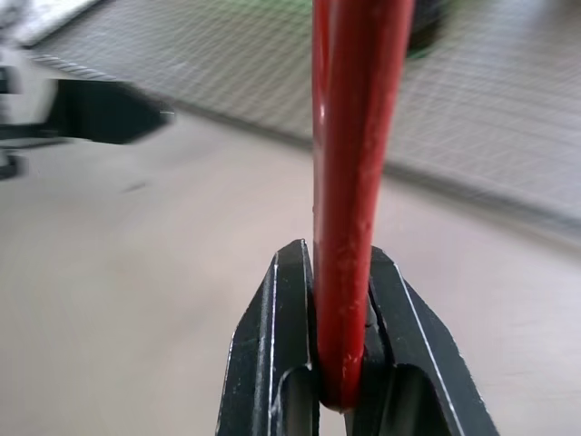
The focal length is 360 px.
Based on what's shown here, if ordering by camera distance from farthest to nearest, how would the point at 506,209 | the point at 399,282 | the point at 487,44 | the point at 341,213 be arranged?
1. the point at 487,44
2. the point at 506,209
3. the point at 399,282
4. the point at 341,213

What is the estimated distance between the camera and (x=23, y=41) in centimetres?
32.1

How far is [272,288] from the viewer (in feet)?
0.233

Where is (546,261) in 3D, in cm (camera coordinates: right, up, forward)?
(11.1, -1.9, 15.1)

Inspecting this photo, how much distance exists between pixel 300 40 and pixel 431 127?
126mm

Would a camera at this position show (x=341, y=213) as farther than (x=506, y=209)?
No

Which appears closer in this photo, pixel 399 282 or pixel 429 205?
pixel 399 282

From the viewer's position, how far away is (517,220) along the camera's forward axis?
0.162m

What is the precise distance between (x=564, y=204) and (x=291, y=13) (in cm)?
23.8

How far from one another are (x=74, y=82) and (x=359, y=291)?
0.657 ft

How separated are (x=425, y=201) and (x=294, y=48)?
15.6 cm

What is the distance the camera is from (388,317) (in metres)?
0.064

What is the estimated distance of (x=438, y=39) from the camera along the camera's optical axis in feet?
0.796

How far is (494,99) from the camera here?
206 millimetres

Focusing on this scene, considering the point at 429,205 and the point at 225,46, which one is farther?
the point at 225,46

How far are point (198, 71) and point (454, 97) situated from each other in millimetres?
175

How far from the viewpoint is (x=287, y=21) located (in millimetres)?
281

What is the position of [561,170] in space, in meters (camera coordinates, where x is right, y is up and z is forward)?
(0.135, 0.023, 0.173)

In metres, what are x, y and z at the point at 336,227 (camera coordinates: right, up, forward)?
(0.007, -0.001, 0.053)

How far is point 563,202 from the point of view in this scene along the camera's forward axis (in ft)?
0.537

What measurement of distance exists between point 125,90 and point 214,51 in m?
0.108

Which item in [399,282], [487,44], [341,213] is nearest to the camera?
[341,213]

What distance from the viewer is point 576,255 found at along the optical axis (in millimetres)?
151
